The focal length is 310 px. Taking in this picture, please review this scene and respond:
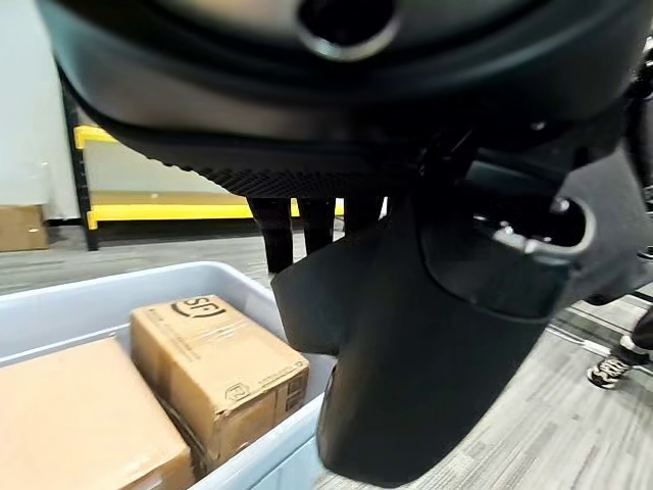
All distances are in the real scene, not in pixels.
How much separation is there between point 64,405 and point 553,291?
0.449 metres

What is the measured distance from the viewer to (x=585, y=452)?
0.835 metres

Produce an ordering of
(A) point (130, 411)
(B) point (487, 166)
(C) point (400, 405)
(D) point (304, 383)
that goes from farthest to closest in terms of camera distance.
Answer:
(D) point (304, 383) > (A) point (130, 411) > (C) point (400, 405) > (B) point (487, 166)

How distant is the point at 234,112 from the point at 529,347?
0.240 ft

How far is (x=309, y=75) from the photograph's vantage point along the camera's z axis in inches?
1.79

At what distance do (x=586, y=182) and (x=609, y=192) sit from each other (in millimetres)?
12

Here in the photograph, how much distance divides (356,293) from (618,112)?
65 mm

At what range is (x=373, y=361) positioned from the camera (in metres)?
0.076

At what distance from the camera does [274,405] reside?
1.235ft

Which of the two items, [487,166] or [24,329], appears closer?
[487,166]

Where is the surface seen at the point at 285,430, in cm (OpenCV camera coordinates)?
(-4.7, 15.6, 28.2)

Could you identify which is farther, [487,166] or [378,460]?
[378,460]

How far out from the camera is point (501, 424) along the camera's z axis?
880mm

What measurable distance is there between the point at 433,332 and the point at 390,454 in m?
0.043

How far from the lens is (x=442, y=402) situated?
0.241 feet

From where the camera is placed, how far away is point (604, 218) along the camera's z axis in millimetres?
77

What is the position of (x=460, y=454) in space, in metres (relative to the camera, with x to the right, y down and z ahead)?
(0.307, 0.485, 0.765)

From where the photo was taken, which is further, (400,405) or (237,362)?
(237,362)

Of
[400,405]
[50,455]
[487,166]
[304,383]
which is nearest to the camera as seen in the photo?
[487,166]

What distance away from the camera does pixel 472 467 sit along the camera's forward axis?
73.9 centimetres

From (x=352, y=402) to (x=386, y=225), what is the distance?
4.9cm

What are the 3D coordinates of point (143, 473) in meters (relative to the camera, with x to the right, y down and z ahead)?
(-0.176, 0.195, 0.283)

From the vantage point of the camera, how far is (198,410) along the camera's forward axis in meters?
0.343
